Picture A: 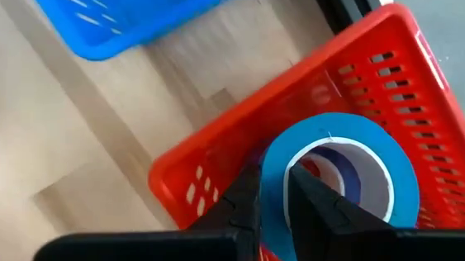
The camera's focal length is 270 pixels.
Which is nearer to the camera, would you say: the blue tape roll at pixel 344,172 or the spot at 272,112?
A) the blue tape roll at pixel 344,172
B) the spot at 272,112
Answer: A)
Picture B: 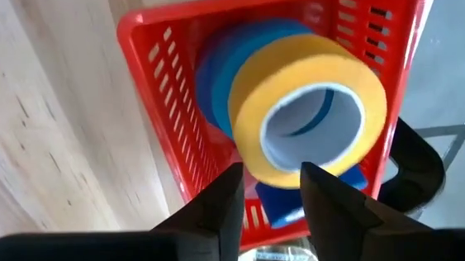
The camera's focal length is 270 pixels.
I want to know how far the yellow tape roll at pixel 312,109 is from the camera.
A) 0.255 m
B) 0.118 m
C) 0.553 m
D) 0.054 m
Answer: B)
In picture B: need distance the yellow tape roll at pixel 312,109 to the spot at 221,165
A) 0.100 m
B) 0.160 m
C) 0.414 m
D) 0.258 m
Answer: A)
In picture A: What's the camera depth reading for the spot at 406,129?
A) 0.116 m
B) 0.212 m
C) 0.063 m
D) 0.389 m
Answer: A)
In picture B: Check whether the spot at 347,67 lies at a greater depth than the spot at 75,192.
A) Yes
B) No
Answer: B)
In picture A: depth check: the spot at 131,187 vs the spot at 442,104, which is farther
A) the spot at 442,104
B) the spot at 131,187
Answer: B)
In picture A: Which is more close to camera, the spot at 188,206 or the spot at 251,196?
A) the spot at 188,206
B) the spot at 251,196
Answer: B)
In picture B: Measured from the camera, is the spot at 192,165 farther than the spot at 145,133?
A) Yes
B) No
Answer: B)
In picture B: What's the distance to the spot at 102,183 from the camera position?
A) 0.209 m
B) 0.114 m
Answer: A)
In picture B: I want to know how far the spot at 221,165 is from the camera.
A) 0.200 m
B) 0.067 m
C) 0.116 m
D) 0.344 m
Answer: A)
